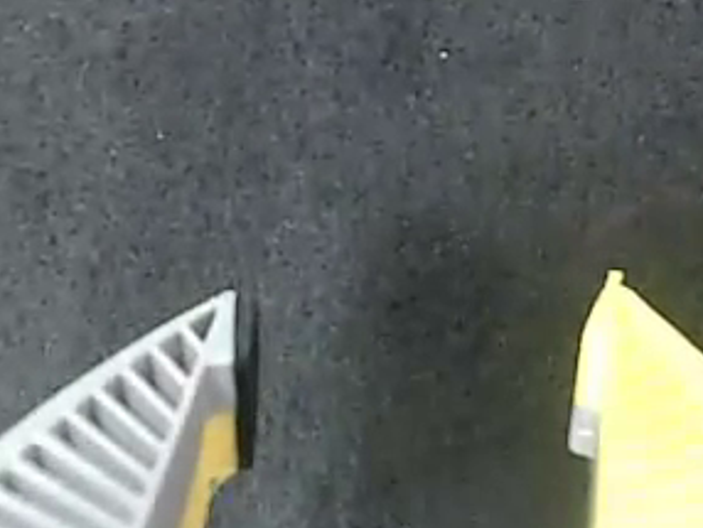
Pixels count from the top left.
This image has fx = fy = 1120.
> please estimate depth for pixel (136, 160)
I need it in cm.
15.0 centimeters.
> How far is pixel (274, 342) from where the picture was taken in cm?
14.9 centimeters.
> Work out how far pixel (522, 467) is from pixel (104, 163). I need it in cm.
6.8 centimeters.
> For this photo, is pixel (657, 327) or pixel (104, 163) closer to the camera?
Pixel (657, 327).
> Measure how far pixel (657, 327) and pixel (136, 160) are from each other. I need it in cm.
7.1 centimeters.
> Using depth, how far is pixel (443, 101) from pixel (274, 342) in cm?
3.9 centimeters.
